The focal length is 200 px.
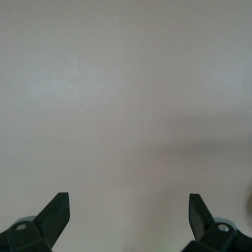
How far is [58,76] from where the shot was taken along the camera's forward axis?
61.7 centimetres

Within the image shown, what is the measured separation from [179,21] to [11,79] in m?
0.52

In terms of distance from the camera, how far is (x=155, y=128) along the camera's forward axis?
624mm

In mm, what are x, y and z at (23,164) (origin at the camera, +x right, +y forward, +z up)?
(-320, 662, -122)

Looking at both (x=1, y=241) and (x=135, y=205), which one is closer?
(x=1, y=241)

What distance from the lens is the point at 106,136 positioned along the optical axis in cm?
63.6

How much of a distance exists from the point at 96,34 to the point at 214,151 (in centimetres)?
50.3

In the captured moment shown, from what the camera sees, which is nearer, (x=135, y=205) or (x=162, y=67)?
(x=162, y=67)

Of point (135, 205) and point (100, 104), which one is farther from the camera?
point (135, 205)

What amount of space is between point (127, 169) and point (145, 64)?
1.075ft

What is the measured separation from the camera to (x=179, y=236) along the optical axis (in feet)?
2.21

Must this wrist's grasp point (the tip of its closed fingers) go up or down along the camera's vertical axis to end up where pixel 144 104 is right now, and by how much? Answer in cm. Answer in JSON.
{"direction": "up", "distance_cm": 12.8}

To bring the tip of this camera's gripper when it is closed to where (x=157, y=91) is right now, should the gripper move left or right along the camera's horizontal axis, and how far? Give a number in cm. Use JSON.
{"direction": "right", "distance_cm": 9.3}

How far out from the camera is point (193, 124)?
617mm

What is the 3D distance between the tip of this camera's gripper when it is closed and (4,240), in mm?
86

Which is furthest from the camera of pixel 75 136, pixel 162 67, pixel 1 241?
pixel 75 136

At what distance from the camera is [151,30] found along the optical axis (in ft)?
1.92

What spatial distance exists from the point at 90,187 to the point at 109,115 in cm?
24.2

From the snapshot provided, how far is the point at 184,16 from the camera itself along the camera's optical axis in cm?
57.5

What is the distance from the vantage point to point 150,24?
1.915 ft

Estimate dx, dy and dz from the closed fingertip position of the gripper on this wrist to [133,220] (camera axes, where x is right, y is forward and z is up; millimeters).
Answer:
(23, 509, -252)

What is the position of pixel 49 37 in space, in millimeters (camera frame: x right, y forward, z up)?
(-220, 603, 255)

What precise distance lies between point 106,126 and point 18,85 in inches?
11.25

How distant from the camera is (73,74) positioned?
61.5cm

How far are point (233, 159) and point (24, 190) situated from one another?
67.9 centimetres

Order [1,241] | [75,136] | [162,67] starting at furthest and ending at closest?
[75,136], [162,67], [1,241]

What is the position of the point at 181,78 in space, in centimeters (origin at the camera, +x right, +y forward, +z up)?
(16.8, 59.9, 14.2)
